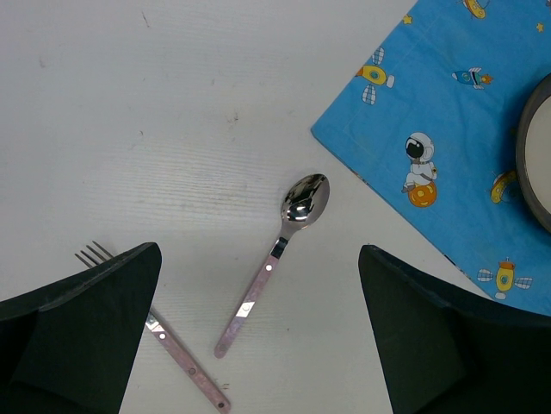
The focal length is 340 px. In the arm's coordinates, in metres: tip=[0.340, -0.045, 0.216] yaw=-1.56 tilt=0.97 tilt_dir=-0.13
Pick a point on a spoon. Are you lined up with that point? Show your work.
Spoon: pixel (305, 202)
Going straight down, the gripper lands at: (228, 243)
Offset right in the picture ~ 0.073 m
Offset up in the picture ~ 0.040 m
Picture right, in the arm's axes = (cos(yaw), sin(yaw)) = (cos(-1.56), sin(-1.56)) = (0.011, -1.000)
Picture up, in the arm's axes = (-sin(yaw), cos(yaw)) = (1.000, 0.011)
Move = offset right * picture right + offset up * picture up = 0.073 * (0.011, -1.000) + 0.040 * (1.000, 0.011) = (0.041, -0.073) m
New position = tip + move = (0.340, -0.045) + (0.041, -0.073) = (0.381, -0.118) m
Distance to move = sqrt(0.041**2 + (-0.073)**2) = 0.084 m
Lined up (within 0.02 m)? 0.084 >= 0.02, so no
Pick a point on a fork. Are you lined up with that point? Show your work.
Fork: pixel (161, 332)
Going straight down, the gripper lands at: (228, 243)
Offset right in the picture ~ -0.065 m
Offset up in the picture ~ -0.087 m
Picture right, in the arm's axes = (cos(yaw), sin(yaw)) = (cos(-1.56), sin(-1.56)) = (0.011, -1.000)
Picture up, in the arm's axes = (-sin(yaw), cos(yaw)) = (1.000, 0.011)
Move = offset right * picture right + offset up * picture up = -0.065 * (0.011, -1.000) + (-0.087) * (1.000, 0.011) = (-0.088, 0.064) m
New position = tip + move = (0.340, -0.045) + (-0.088, 0.064) = (0.252, 0.019) m
Distance to move = sqrt((-0.088)**2 + 0.064**2) = 0.109 m
Lined up (within 0.02 m)? 0.109 >= 0.02, so no
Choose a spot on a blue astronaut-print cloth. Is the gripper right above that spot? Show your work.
Blue astronaut-print cloth: pixel (422, 122)
Going straight down, the gripper lands at: (228, 243)
Offset right in the picture ~ 0.218 m
Offset up in the picture ~ 0.137 m
Picture right, in the arm's axes = (cos(yaw), sin(yaw)) = (cos(-1.56), sin(-1.56)) = (0.011, -1.000)
Picture up, in the arm's axes = (-sin(yaw), cos(yaw)) = (1.000, 0.011)
Move = offset right * picture right + offset up * picture up = 0.218 * (0.011, -1.000) + 0.137 * (1.000, 0.011) = (0.139, -0.216) m
New position = tip + move = (0.340, -0.045) + (0.139, -0.216) = (0.479, -0.261) m
Distance to move = sqrt(0.139**2 + (-0.216)**2) = 0.257 m
Lined up (within 0.02 m)? 0.257 >= 0.02, so no
